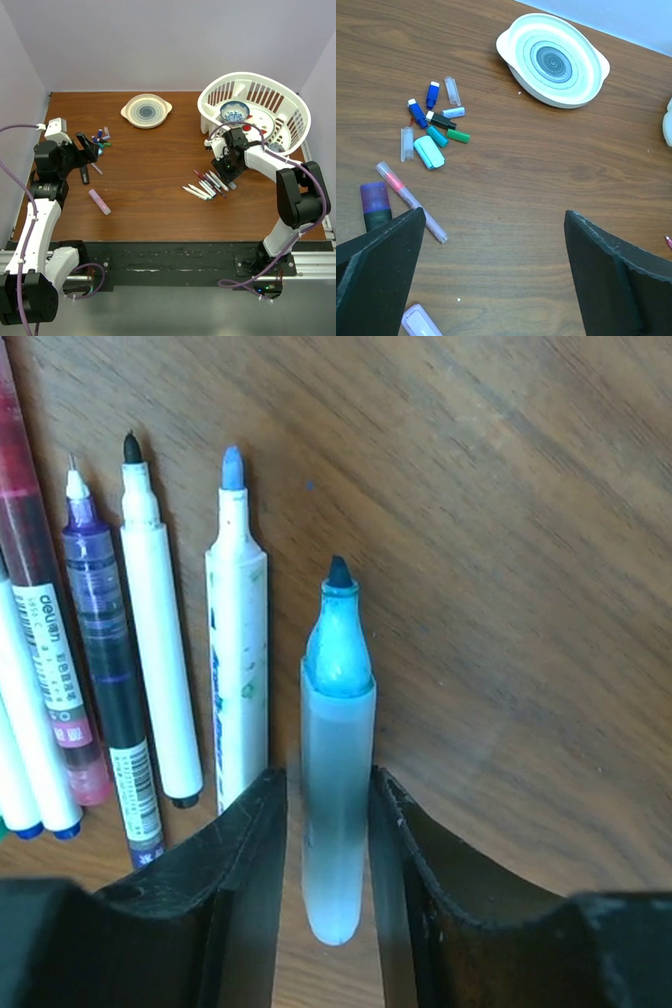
[request] What is the distance that the fingertips are from the blue-tipped marker near column 336, row 714 (millimetres)? Tell me briefly.
[reply] 31 millimetres.
